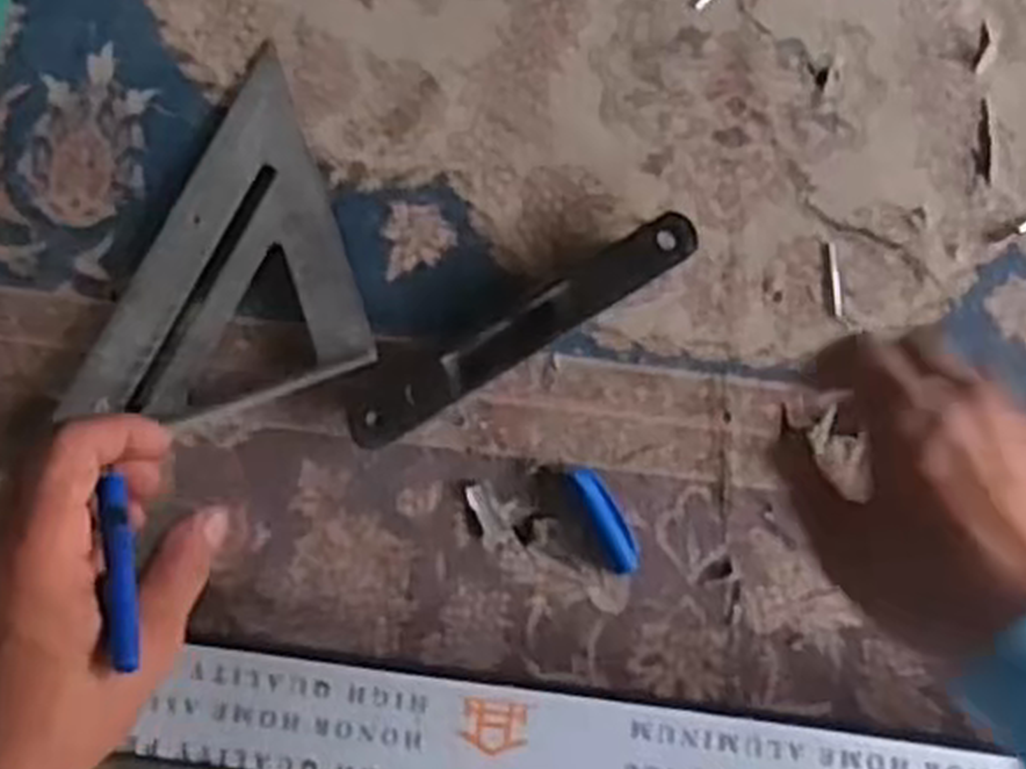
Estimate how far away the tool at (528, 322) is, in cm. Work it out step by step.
Edge pixels: (349, 431), (693, 224)
Physical size parallel to the image plane ≈ 19.8 cm
Size in the image = sqrt((693 - 349)^2 + (431 - 224)^2) = 401 px
Focal length ≈ 1230 px
Distance from the camera = focal length * physical size / size in the image = 1230 * 19.8 / 401 = 60.7 cm
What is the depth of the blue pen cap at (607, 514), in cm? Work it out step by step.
Edge pixels: (582, 467), (630, 574)
Physical size parallel to the image plane ≈ 5.6 cm
Size in the image = sqrt((630 - 582)^2 + (574 - 467)^2) = 117 px
Distance from the camera = focal length * physical size / size in the image = 1230 * 5.6 / 117 = 58.9 cm
